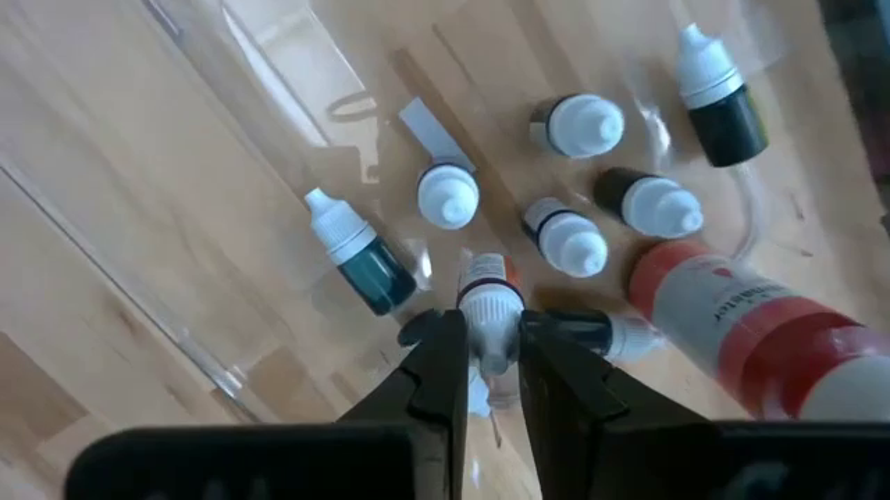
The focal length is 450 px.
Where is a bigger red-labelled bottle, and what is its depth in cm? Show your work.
Pixel: (723, 327)
Edges: (734, 399), (788, 289)
Span in the image = sqrt((788 - 734)**2 + (399 - 289)**2) = 123 px
Actual span ~ 3.4 cm
Distance = focal length * actual span / span in the image = 450 * 3.4 / 123 = 12.4 cm
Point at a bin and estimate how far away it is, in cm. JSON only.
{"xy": [209, 346], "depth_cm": 17.9}
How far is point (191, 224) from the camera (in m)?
0.17
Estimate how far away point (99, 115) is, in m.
0.15
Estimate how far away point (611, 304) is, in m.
0.18
